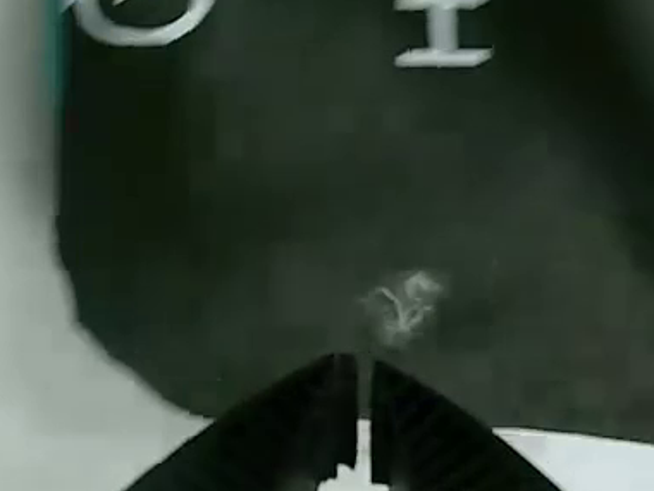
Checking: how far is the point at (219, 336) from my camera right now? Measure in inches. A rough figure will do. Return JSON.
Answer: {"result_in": 7}
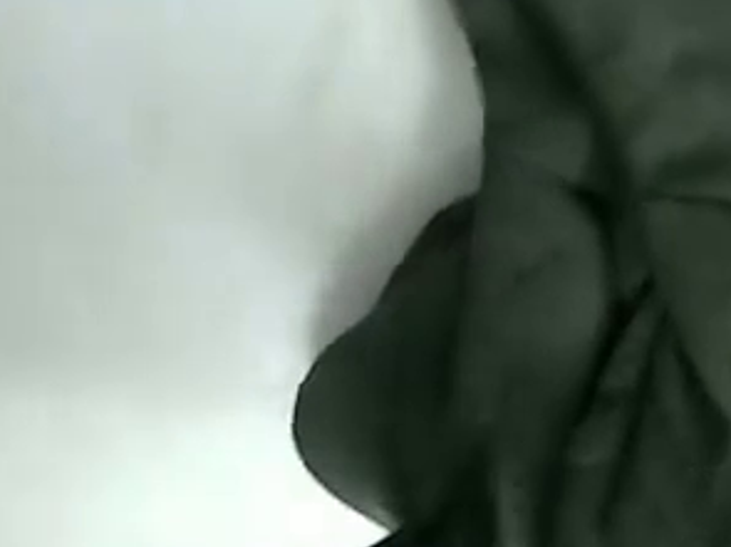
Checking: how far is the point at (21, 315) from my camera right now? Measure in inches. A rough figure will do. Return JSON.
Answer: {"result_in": 6}
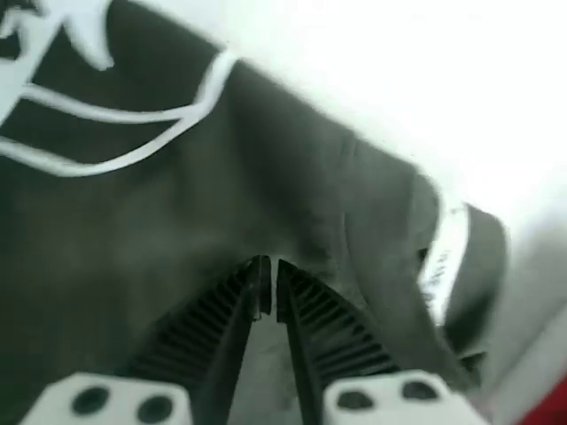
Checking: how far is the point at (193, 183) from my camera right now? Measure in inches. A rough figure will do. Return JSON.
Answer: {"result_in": 5}
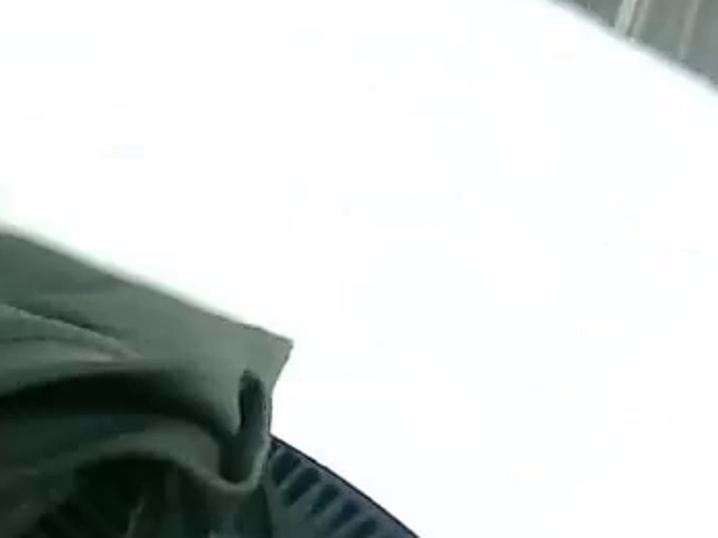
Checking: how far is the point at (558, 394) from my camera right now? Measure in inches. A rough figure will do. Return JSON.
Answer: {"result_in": 9}
